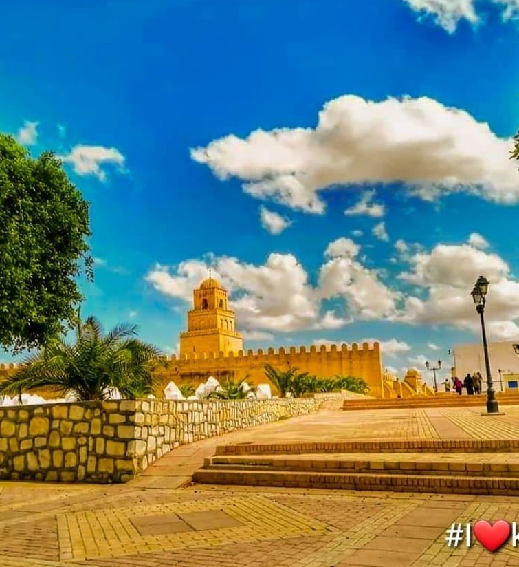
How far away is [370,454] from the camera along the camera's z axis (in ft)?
26.9

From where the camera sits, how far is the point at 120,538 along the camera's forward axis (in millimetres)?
5038

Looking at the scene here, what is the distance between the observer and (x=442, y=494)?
6.33m

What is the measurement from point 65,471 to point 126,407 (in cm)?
148

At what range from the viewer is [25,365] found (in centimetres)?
1175

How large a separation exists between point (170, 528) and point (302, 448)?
145 inches

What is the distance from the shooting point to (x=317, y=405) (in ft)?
81.8

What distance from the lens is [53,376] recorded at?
1104cm

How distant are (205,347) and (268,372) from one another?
39.2 meters

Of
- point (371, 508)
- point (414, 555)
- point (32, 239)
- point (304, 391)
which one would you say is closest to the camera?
point (414, 555)

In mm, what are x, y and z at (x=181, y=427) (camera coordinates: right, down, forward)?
(-1461, 2687, 10590)

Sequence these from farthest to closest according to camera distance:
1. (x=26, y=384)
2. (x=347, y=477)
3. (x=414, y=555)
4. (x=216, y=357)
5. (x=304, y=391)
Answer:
1. (x=216, y=357)
2. (x=304, y=391)
3. (x=26, y=384)
4. (x=347, y=477)
5. (x=414, y=555)

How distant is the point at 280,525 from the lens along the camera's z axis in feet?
17.2

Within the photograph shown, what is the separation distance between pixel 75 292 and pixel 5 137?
14.5 feet

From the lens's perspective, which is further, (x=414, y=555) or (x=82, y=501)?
(x=82, y=501)

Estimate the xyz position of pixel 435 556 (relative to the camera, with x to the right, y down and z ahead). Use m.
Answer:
(1.27, 1.97, 4.10)

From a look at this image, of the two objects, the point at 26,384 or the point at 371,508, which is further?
the point at 26,384

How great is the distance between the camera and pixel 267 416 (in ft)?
56.2

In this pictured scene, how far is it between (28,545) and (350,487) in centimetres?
370

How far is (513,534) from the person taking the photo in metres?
4.42

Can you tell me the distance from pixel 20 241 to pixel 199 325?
57867 mm

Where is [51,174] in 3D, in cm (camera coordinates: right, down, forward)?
(-558, -293, 1527)

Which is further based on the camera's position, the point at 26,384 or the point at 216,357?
the point at 216,357
